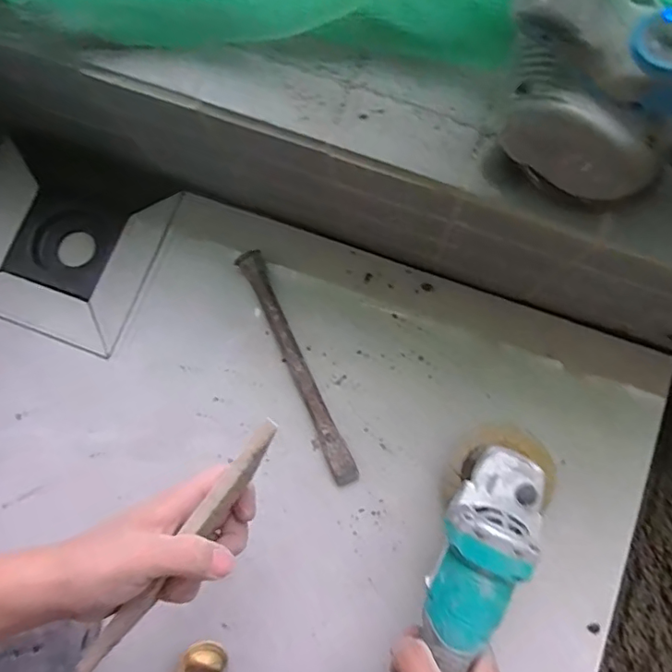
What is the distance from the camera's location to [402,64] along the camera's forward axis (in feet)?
1.243

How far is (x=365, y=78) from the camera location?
15.04 inches

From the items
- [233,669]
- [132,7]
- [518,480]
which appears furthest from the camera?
[233,669]

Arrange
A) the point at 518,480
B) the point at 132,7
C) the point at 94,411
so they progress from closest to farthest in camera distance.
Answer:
the point at 132,7
the point at 518,480
the point at 94,411

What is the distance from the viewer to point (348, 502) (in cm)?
50.9

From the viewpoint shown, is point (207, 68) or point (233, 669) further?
point (233, 669)

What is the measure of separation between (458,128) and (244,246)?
0.266m

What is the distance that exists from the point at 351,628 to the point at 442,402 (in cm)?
22.2

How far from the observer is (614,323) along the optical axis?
50.5 cm

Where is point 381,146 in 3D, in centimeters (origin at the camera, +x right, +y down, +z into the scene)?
(3.3, -13.4, 37.1)

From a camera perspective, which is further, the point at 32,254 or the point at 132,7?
the point at 32,254

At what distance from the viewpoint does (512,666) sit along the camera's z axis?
0.489 m

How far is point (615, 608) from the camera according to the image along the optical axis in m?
0.474

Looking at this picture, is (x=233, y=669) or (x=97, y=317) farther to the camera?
(x=97, y=317)

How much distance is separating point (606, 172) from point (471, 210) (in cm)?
9.4

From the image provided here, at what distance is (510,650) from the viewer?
49.4 cm

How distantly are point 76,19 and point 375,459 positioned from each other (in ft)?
1.379

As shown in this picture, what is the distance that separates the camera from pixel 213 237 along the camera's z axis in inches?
22.14

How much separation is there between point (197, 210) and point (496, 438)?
377 mm

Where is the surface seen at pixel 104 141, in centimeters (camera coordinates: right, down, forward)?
(-22.3, -19.0, 53.1)

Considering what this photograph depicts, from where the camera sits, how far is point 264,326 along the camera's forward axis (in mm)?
539

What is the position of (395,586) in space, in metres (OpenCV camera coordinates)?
(0.056, 0.230, 0.486)

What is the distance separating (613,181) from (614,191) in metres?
0.012
